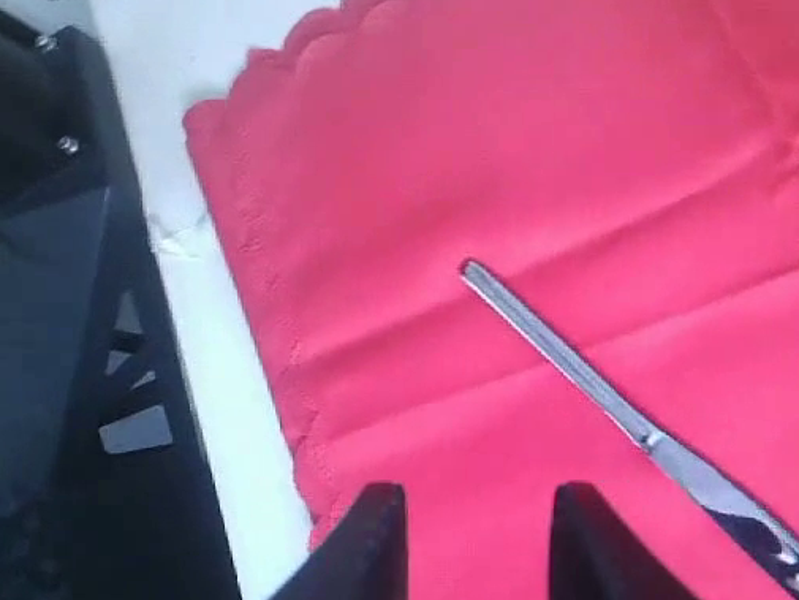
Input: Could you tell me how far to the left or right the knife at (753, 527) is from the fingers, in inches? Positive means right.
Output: +4.1
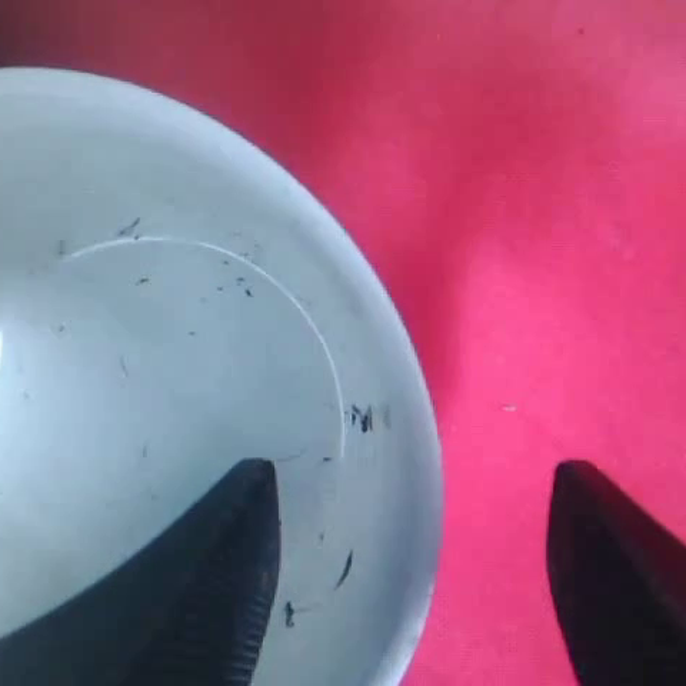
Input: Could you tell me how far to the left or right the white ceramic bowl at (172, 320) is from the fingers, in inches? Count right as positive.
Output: -2.1
